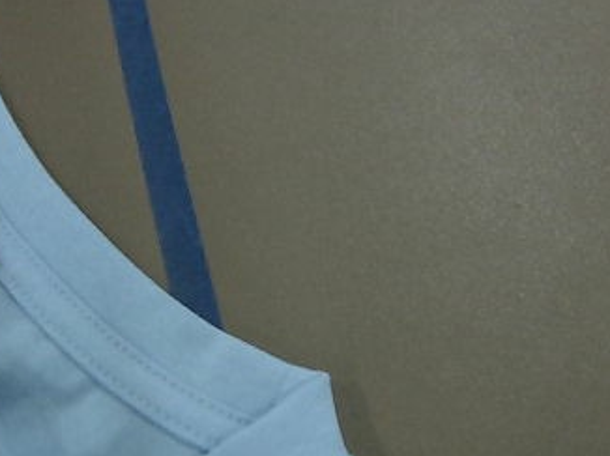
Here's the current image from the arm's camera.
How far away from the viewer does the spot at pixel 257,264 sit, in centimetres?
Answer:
approx. 20.5 cm
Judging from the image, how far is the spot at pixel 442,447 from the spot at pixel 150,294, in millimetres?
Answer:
approx. 76 mm
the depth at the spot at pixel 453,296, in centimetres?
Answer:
approx. 19.5 cm
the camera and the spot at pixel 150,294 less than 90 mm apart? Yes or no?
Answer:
no
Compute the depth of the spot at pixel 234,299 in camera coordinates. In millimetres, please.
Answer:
approx. 201 mm
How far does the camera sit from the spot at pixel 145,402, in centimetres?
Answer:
approx. 19.0 cm
